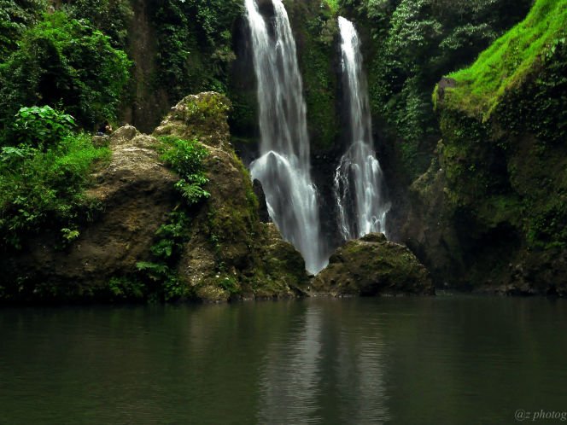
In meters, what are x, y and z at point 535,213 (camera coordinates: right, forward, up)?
(7.39, 19.95, -0.04)

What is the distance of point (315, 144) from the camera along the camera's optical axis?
3062 cm

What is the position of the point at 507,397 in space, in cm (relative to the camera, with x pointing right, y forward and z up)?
(163, 494, -134)

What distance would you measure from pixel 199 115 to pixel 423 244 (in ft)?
36.5

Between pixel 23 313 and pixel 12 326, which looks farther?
pixel 23 313

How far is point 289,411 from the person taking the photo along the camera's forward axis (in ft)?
15.0

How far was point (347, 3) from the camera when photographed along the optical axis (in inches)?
1301

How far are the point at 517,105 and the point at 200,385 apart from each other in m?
17.4

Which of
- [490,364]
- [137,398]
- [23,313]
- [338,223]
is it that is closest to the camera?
[137,398]

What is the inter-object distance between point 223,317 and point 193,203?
18.9 ft

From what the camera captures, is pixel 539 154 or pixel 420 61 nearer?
pixel 539 154

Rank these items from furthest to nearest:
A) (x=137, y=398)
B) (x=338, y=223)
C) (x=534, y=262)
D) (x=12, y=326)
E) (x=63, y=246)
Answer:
(x=338, y=223)
(x=534, y=262)
(x=63, y=246)
(x=12, y=326)
(x=137, y=398)

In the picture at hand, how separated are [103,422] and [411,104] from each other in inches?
1059

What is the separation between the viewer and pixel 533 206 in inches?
792

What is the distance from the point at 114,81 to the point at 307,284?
8855 mm

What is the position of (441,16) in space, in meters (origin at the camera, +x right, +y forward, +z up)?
(6.54, 28.09, 8.09)

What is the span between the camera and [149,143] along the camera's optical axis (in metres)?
17.6

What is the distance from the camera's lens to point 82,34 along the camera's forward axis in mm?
20961

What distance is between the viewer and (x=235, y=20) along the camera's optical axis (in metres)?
30.0

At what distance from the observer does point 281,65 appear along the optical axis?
3022 centimetres

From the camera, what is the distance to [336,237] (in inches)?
1123

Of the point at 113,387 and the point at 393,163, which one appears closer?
the point at 113,387

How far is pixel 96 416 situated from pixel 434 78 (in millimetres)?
27039
